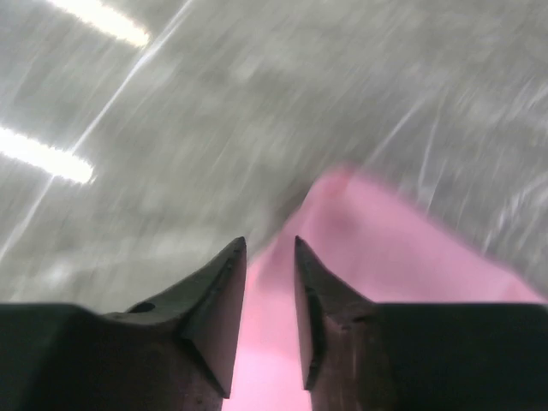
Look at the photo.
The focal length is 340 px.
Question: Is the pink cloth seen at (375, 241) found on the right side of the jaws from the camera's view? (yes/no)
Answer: yes

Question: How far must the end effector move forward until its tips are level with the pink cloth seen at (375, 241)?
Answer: roughly 2.5 centimeters

